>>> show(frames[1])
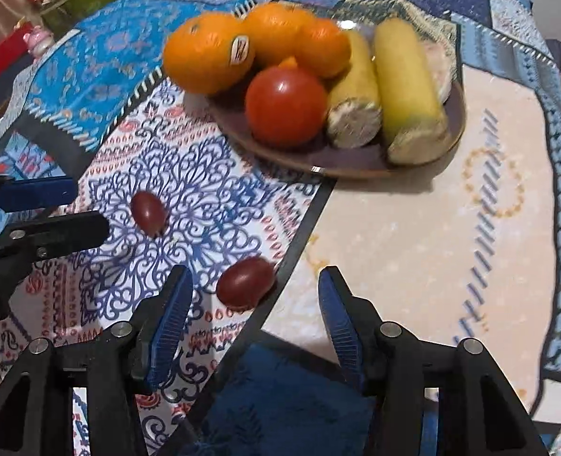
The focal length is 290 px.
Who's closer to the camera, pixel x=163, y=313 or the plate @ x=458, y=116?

Pixel x=163, y=313

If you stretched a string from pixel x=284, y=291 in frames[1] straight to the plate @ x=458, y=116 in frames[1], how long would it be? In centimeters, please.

16.1 cm

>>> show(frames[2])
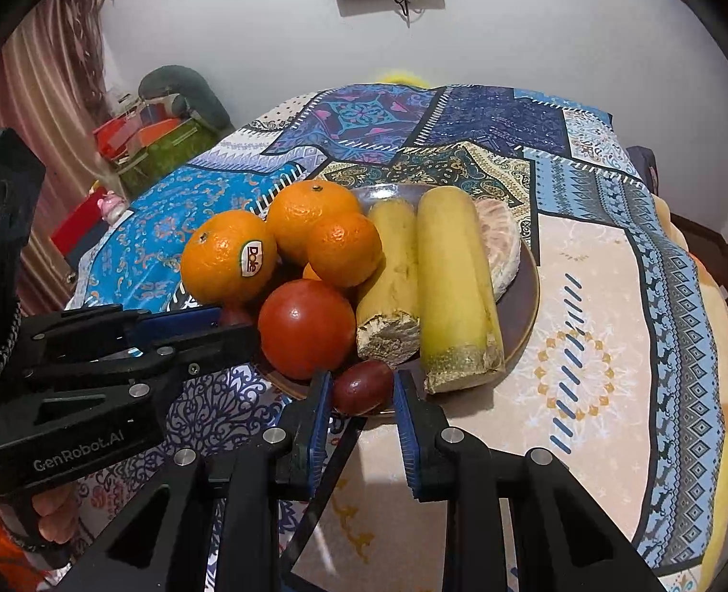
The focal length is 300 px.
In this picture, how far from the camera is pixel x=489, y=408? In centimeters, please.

13.0 cm

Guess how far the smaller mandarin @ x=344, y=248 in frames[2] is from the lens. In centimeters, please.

13.1 cm

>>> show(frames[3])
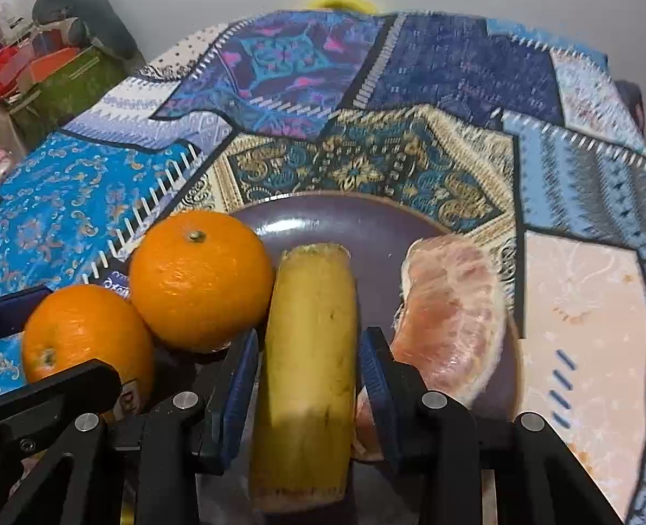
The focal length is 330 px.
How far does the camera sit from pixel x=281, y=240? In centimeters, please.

18.4 cm

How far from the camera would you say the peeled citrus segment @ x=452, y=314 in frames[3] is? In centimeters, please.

12.5 cm

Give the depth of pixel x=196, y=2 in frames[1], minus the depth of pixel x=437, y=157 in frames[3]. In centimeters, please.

6.7 cm

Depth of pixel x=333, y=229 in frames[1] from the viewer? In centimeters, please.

14.8 cm

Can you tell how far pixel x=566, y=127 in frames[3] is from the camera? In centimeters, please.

23.1 cm

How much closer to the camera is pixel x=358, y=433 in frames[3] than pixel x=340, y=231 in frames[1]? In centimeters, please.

3.4 cm

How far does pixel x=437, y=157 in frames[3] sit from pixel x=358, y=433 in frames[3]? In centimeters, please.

19.4 cm

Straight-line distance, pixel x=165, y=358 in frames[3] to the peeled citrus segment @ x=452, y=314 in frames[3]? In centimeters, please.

13.4 cm

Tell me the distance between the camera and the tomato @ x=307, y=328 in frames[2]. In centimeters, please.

12.5 cm

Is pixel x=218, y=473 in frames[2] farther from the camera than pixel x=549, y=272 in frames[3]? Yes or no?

No

